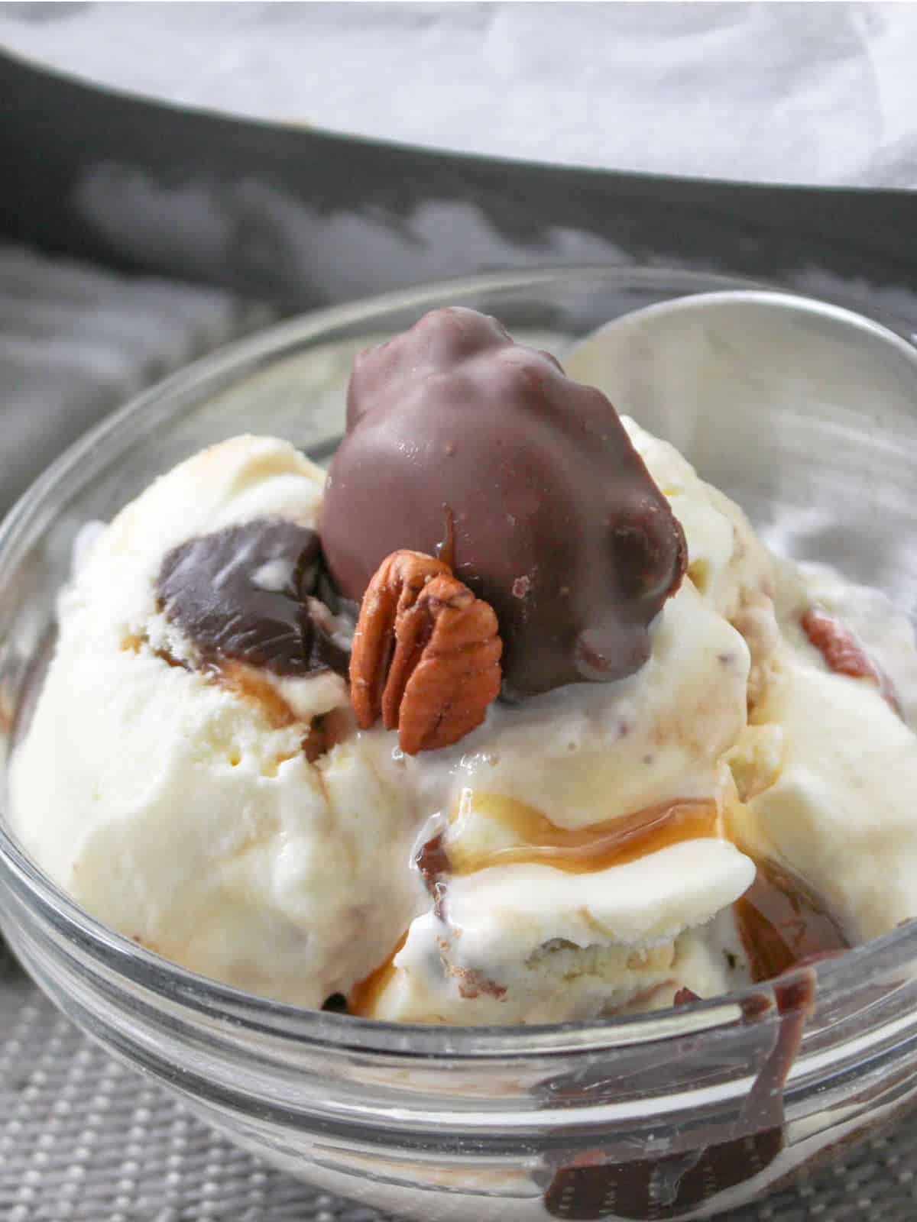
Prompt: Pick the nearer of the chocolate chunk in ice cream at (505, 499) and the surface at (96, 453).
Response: The chocolate chunk in ice cream at (505, 499), I think.

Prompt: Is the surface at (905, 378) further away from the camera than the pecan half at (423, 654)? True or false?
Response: true

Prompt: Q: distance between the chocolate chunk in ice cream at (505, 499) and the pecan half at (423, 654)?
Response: It's about 2.1 centimetres.

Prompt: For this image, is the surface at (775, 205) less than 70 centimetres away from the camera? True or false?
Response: true

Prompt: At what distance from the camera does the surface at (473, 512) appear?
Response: It's 25.5 centimetres away.

